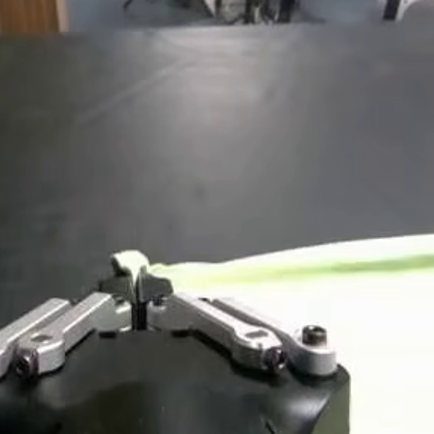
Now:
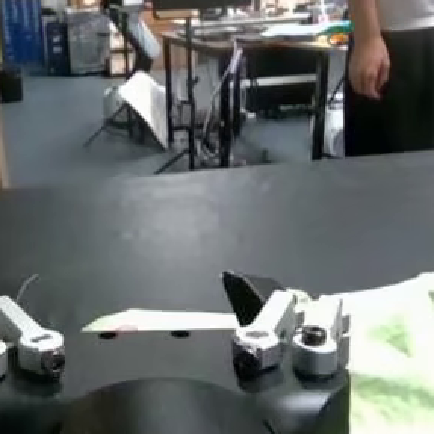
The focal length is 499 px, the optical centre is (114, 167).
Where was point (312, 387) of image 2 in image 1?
on the gripper
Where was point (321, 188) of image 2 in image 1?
out of view
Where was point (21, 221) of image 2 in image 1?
[127, 69]
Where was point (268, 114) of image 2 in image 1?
out of view
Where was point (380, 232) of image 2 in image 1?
out of view
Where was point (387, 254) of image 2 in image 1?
out of view
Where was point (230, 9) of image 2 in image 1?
out of view
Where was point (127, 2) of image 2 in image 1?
out of view
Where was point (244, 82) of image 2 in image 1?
out of view
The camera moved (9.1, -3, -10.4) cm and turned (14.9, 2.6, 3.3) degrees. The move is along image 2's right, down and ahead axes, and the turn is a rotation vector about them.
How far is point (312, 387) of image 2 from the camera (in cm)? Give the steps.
In image 1: it moves with the camera, so can't triangulate
Depth ≈ 14.6 cm
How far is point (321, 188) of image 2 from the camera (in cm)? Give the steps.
In image 1: out of view, so can't triangulate
Depth ≈ 57.1 cm
